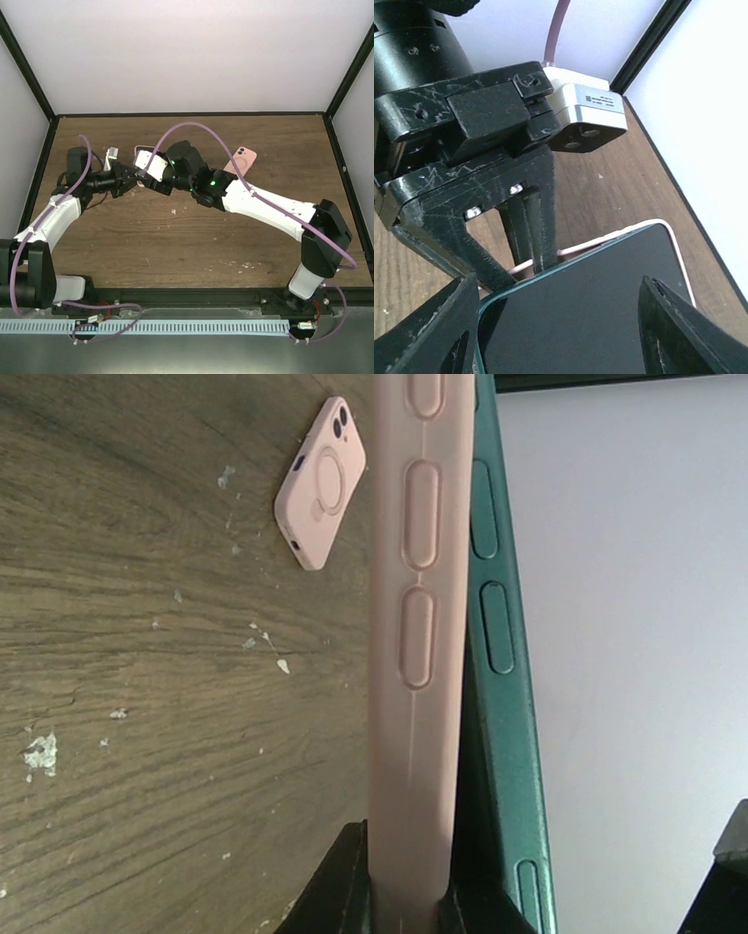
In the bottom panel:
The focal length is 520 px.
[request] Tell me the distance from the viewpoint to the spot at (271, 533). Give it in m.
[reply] 0.392 metres
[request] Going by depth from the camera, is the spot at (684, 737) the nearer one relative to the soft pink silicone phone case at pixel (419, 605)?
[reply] no
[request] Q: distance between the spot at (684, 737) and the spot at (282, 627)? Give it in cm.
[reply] 62.1 centimetres
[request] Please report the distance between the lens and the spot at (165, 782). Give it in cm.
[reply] 30.8 centimetres
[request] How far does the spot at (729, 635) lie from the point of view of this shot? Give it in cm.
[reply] 70.0 centimetres
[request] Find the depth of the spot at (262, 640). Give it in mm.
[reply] 392 millimetres
